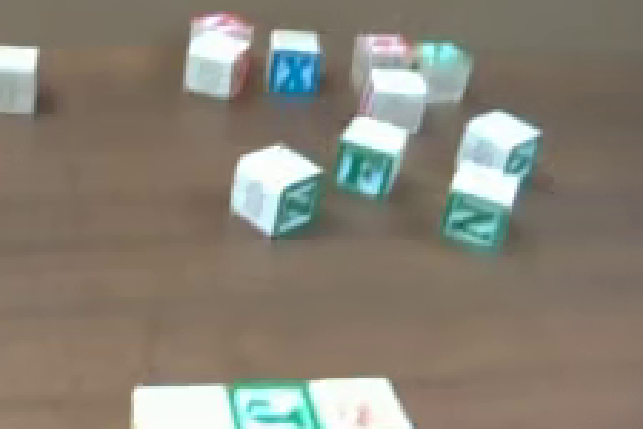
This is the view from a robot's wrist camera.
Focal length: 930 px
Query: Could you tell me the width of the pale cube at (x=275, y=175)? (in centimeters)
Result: 4.2cm.
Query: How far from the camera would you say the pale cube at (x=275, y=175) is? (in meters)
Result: 0.449m.
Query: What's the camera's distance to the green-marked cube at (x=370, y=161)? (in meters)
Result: 0.487m.
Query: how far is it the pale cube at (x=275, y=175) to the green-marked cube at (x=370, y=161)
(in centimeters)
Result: 6.6cm.
